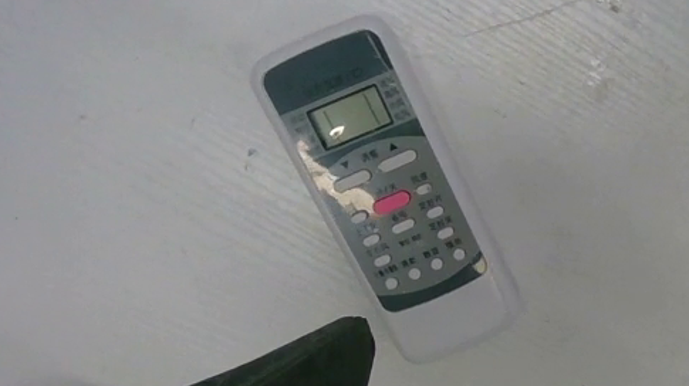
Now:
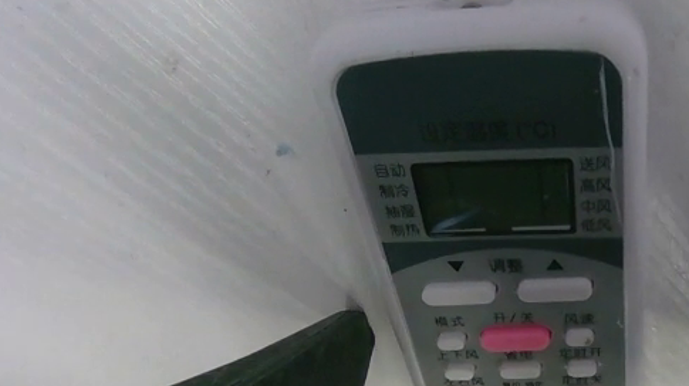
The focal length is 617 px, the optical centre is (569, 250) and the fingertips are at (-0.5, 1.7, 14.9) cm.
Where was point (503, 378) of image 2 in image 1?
[396, 235]
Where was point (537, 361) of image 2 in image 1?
[410, 217]
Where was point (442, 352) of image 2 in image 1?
[357, 227]
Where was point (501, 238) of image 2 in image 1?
[361, 139]
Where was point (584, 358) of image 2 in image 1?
[434, 206]
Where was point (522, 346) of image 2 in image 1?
[396, 206]
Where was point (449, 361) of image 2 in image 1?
[363, 235]
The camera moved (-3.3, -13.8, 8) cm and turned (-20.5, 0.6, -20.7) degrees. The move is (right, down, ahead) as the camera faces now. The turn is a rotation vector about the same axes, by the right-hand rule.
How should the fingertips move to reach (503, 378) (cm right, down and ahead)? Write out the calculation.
In image 1: (396, 235)
Lens distortion: small
Corrected for the turn = (396, 235) rotated by (20.5, -0.6, 20.7) degrees = (433, -64)
Shift in y = -64 − 378 = -442 px
Pixels from centre = -64 − 250 = -314 px
Depth = (focal length × move down − pixels from centre × move ahead) ÷ shift = (617 × (-13.8) − (-314) × 8) ÷ (-442) = (-8514.6 − (-2512)) ÷ (-442) = -6002.6 ÷ (-442) = 13.6 cm
Right of the camera = (x − centre x) × depth ÷ focal length = (503 − 569) × 13.6 ÷ 617 = -1.5 cm
Down from the camera = (y − centre y) × depth ÷ focal length = (378 − 250) × 13.6 ÷ 617 = 2.8 cm
From the fingertips = (right, down, depth) − fingertips = (-1.5, 2.8, 13.6) − (-0.5, 1.7, 14.9) = (-1.0, 1.1, -1.3) cm
Between the fingers? yes
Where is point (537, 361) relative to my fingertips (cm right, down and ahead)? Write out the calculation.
In image 1: (410, 217)
Lens distortion: small
Corrected for the turn = (410, 217) rotated by (20.5, -0.6, 20.7) degrees = (453, -79)
Shift in y = -79 − 361 = -440 px
Pixels from centre = -79 − 250 = -329 px
Depth = (focal length × move down − pixels from centre × move ahead) ÷ shift = (617 × (-13.8) − (-329) × 8) ÷ (-440) = (-8514.6 − (-2632)) ÷ (-440) = -5882.6 ÷ (-440) = 13.4 cm
Right of the camera = (x − centre x) × depth ÷ focal length = (537 − 569) × 13.4 ÷ 617 = -0.7 cm
Down from the camera = (y − centre y) × depth ÷ focal length = (361 − 250) × 13.4 ÷ 617 = 2.4 cm
From the fingertips = (right, down, depth) − fingertips = (-0.7, 2.4, 13.4) − (-0.5, 1.7, 14.9) = (-0.2, 0.7, -1.5) cm
Between the fingers? yes
